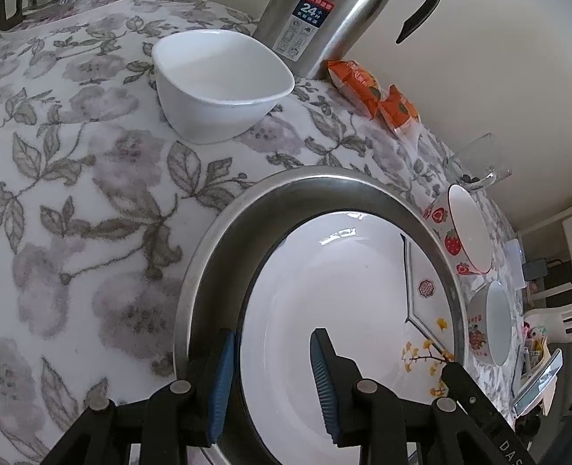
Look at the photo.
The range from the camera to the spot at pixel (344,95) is 33.6cm.
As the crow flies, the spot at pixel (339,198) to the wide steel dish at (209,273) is 10.0cm.
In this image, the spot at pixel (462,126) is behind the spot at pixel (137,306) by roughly 30.5cm.
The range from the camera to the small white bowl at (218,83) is 24.5cm.
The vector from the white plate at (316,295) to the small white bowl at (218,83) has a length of 22.8cm.
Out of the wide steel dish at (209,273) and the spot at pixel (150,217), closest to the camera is the wide steel dish at (209,273).
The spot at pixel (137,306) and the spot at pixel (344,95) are 35.0cm apart.
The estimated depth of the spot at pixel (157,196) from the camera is 17.9cm.
